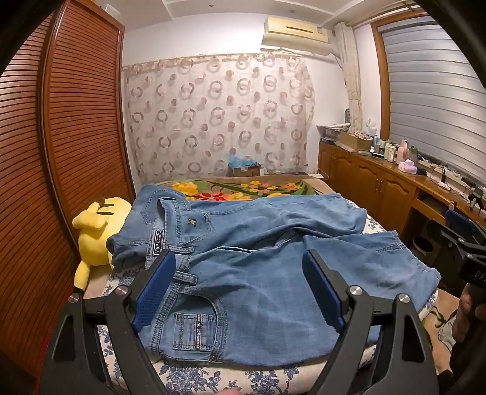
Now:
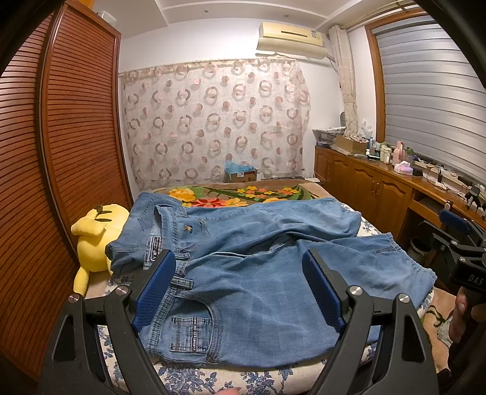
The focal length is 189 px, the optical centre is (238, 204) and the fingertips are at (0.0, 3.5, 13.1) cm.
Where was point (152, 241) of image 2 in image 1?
[154, 235]
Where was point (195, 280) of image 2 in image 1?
[199, 276]
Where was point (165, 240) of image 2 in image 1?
[168, 233]
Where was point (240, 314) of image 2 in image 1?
[245, 311]
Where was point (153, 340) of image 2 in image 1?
[155, 338]
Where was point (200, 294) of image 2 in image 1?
[204, 290]
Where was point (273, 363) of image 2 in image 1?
[279, 362]
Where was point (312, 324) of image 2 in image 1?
[318, 322]
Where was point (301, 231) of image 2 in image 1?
[307, 226]
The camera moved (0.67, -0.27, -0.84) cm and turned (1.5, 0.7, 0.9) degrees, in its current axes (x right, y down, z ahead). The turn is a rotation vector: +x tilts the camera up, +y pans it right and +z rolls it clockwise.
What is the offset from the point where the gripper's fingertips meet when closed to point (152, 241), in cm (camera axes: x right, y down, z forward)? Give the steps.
Same point in image 1: (154, 235)
Lens distortion: small
With the camera's turn undone = (154, 235) rotated by (-1.5, -0.7, -0.9) degrees = (151, 242)
Disparity in x = 151 − 152 = -1 px, too small to triangulate
Depth by eye ≈ 32.9 cm
Right of the camera ≈ -16.5 cm
Down from the camera ≈ 7.1 cm
Offset = (right, down, depth) − fingertips = (-16.5, 7.1, 32.9) − (0.0, 3.5, 13.1) = (-16.5, 3.6, 19.8) cm
Is that point where the fingertips would close? no
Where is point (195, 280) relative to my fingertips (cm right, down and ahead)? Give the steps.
Same point in image 1: (199, 276)
Lens distortion: small
With the camera's turn undone = (199, 276) rotated by (-1.5, -0.7, -0.9) degrees = (197, 283)
Disparity in y = 283 − 280 = 3 px, too small to triangulate
Depth by eye ≈ 24.5 cm
Right of the camera ≈ -6.1 cm
Down from the camera ≈ 10.7 cm
Offset = (right, down, depth) − fingertips = (-6.1, 10.7, 24.5) − (0.0, 3.5, 13.1) = (-6.1, 7.2, 11.4) cm
Is that point where the fingertips would close? no
